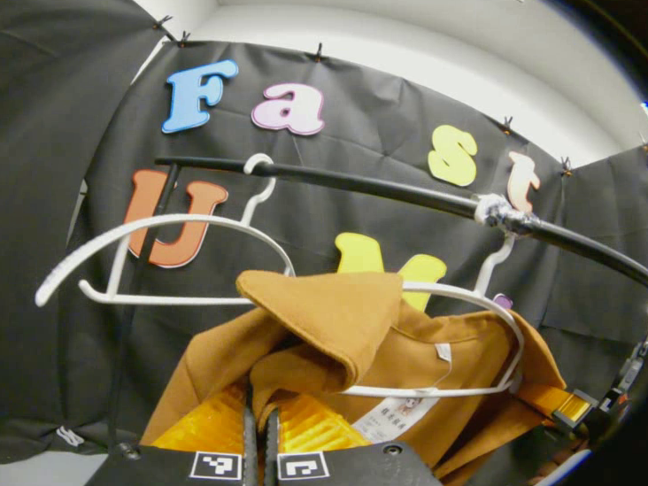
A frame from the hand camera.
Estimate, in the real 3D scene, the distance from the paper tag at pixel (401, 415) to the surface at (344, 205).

0.590 meters

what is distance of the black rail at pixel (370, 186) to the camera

0.223 meters

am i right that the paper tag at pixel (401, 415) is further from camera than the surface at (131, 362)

no

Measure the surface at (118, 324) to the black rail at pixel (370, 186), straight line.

0.780 meters

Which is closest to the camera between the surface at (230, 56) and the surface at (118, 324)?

the surface at (118, 324)

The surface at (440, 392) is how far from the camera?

0.172 meters

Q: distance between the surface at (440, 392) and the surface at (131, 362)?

0.806 meters

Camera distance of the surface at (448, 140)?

0.739 meters

